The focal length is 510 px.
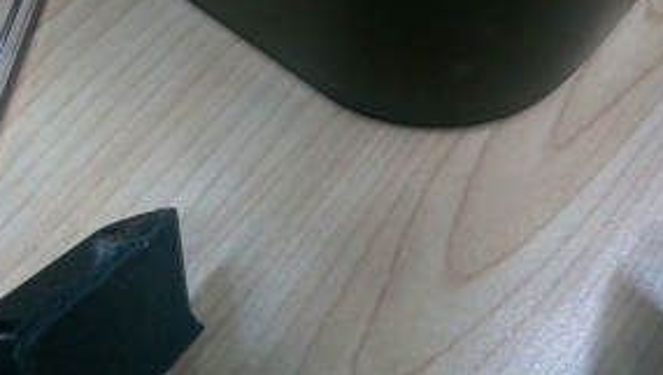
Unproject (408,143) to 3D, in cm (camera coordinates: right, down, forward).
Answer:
(1.7, -1.0, 11.1)

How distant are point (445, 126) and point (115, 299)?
74mm

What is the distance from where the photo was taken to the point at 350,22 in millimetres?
92

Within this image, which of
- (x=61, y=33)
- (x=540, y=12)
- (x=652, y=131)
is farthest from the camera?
(x=61, y=33)

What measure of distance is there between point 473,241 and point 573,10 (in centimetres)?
4.7

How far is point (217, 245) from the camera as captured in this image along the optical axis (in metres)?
0.104

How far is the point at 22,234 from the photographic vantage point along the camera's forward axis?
10.9 cm

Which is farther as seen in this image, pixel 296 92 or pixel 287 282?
pixel 296 92

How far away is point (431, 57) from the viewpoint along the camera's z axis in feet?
0.304

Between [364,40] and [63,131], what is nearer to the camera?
[364,40]

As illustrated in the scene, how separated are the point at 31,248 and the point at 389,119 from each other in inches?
3.08

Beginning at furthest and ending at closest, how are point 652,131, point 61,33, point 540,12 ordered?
point 61,33
point 652,131
point 540,12

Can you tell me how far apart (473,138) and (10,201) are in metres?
0.100

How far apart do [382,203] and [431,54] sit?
0.031 meters

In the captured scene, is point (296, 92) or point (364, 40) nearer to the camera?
point (364, 40)

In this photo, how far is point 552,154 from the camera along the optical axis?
106 mm

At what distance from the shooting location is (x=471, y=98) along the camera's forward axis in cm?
10.3

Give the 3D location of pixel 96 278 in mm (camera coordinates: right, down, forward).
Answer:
(-30, 12, 68)

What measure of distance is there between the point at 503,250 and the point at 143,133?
83 millimetres

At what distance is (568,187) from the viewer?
0.336 feet

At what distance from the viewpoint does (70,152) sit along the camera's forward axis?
0.386 ft

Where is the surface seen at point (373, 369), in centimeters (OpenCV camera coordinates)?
(0.8, 3.3, 8.9)

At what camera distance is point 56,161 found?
0.117 meters
